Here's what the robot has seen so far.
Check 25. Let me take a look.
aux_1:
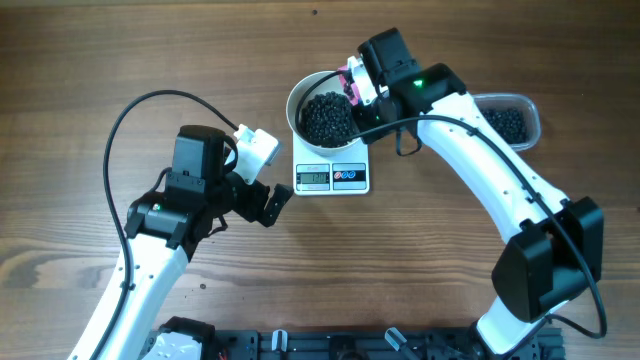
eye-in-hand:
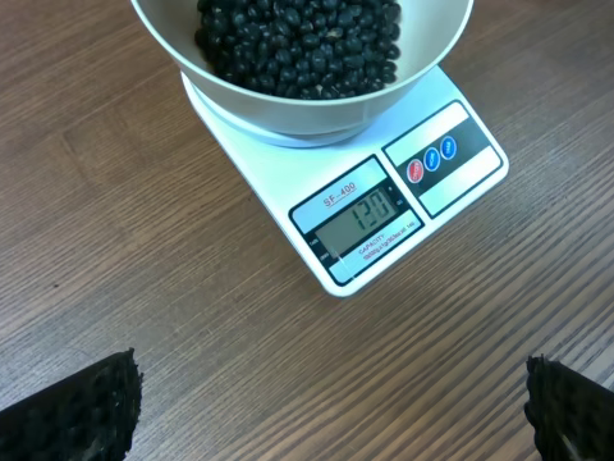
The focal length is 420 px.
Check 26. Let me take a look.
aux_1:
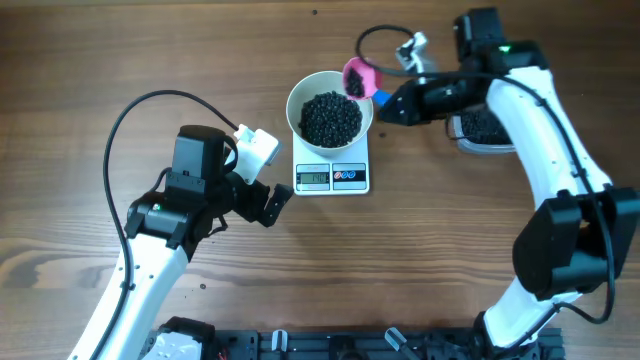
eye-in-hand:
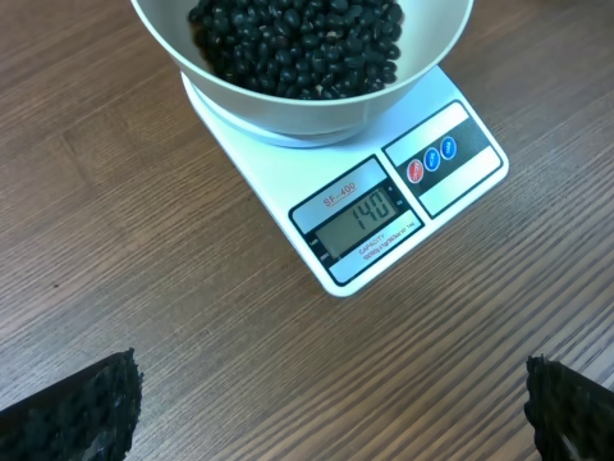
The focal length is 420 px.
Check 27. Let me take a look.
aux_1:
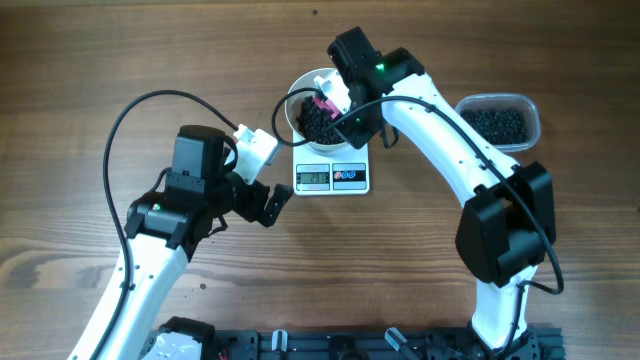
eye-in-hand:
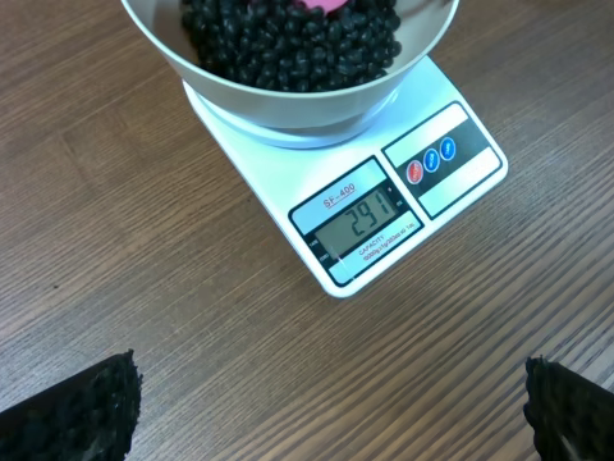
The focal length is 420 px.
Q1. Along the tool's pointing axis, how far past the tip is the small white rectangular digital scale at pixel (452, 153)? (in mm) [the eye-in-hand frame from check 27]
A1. 196 mm or so.

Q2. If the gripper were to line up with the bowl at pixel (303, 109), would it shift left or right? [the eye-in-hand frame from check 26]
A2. Should be left.

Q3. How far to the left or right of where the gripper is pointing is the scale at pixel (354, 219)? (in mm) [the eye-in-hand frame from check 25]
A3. Around 7 mm right.

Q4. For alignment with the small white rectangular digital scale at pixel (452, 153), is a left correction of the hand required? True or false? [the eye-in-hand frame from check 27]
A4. false

